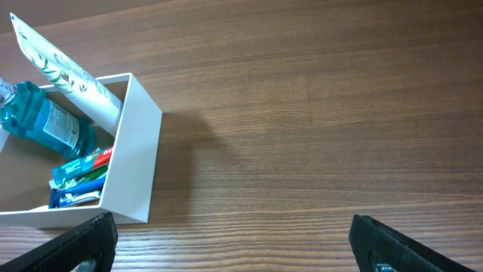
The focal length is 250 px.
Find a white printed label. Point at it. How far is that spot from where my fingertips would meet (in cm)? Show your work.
Where the fingertips would meet: at (238, 225), depth ≈ 9.5 cm
White printed label: at (61, 128), depth ≈ 34.8 cm
Ahead = object depth - fingertip depth = 34.8 - 9.5 = 25.3 cm
Right of the fingertips ≈ -25.5 cm
Down from the fingertips ≈ -4.5 cm
Straight-line distance = √(ahead² + right² + down²) = √(25.3² + (-25.5)² + (-4.5)²) = 36.2 cm
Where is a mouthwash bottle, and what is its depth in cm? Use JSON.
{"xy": [34, 118], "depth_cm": 31.1}
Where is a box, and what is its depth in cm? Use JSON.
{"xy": [29, 159], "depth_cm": 35.4}
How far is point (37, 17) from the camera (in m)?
0.61
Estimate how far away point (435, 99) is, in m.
0.36
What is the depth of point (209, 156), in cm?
37.4
